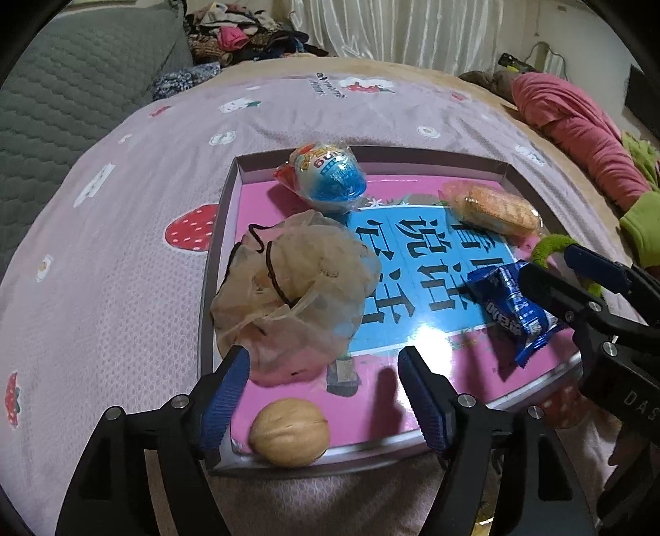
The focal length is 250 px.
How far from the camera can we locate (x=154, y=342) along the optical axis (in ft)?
0.425

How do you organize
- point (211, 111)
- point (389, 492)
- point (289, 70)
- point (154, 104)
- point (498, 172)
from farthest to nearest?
point (289, 70)
point (154, 104)
point (211, 111)
point (498, 172)
point (389, 492)

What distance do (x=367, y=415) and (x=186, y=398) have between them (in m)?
0.087

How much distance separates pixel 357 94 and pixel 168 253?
43.7 cm

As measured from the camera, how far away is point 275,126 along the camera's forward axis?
27.3cm

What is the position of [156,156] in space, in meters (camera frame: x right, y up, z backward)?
(-0.224, 0.166, -0.251)

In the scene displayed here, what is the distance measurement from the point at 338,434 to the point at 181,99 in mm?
713

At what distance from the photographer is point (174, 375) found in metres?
0.121

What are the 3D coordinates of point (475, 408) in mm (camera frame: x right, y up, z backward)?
(48, -41, -65)

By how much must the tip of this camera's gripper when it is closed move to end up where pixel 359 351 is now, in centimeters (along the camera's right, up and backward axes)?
(1.9, -0.3, -0.5)

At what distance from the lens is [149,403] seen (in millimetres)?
108

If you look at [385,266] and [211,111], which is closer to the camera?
[385,266]

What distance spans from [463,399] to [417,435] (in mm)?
55

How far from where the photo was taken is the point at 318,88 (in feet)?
1.320

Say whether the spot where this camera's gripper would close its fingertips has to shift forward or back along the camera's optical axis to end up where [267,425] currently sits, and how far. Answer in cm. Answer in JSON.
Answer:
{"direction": "back", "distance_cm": 3.9}

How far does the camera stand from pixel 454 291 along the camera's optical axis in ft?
0.515

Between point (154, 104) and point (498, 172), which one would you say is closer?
point (498, 172)

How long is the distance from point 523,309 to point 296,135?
10.94 inches

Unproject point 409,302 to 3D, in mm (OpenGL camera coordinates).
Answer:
(52, -12, -152)

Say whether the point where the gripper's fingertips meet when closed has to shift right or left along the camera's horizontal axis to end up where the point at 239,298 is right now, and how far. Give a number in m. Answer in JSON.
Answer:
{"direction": "left", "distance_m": 0.040}

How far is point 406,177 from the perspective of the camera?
22.5cm

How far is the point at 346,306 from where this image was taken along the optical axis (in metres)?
0.125

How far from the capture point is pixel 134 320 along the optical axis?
0.136 meters

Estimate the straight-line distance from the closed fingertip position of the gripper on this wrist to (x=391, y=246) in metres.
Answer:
0.089

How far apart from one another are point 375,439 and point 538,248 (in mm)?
190

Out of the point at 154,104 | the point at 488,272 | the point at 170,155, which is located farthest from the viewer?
the point at 154,104

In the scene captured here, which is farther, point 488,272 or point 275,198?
point 275,198
